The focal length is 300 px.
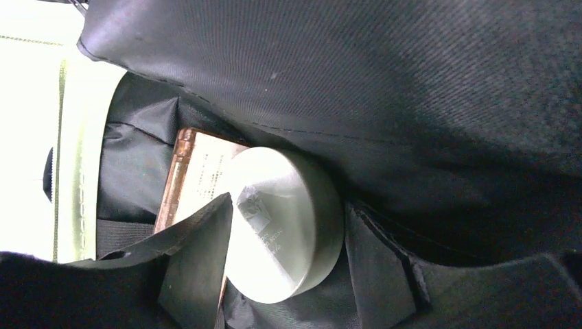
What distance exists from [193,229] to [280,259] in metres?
0.048

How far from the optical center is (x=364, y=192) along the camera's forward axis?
0.397 feet

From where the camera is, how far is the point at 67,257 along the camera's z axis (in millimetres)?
172

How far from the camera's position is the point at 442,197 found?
97mm

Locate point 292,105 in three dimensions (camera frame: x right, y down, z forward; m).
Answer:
(0.001, -0.017, 0.082)

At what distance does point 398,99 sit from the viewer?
62 millimetres

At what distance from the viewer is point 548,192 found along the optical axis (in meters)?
0.080

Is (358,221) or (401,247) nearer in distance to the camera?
(401,247)

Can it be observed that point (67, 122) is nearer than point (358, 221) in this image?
No

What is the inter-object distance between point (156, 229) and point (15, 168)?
0.557m

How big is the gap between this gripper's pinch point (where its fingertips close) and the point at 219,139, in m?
0.047

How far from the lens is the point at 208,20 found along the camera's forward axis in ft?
0.197

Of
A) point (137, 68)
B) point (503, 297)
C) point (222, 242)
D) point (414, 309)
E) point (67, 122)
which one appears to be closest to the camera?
point (503, 297)

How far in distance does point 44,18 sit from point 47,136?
363mm

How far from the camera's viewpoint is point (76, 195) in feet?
0.551

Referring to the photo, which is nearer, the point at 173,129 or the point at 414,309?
the point at 414,309

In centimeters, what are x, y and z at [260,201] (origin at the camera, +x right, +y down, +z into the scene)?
(-1.3, 1.6, 13.5)

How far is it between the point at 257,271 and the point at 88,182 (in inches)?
4.40

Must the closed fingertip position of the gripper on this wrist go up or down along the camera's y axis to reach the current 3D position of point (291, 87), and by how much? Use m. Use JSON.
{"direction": "up", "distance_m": 0.036}

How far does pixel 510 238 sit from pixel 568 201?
18 millimetres

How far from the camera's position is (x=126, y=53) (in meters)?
0.085

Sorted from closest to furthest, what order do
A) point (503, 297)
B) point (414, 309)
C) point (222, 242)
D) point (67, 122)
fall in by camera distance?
point (503, 297) < point (414, 309) < point (222, 242) < point (67, 122)

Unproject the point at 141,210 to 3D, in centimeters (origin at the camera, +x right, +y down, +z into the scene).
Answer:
(-9.1, 2.8, 18.3)

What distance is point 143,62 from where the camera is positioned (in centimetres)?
8.6

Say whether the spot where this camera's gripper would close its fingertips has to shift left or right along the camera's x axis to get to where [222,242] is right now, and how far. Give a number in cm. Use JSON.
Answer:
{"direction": "left", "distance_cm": 2.7}

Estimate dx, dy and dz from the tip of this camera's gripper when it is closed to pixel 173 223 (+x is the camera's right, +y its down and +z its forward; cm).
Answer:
(-6.4, 1.6, 1.9)

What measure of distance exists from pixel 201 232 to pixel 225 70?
0.173 feet
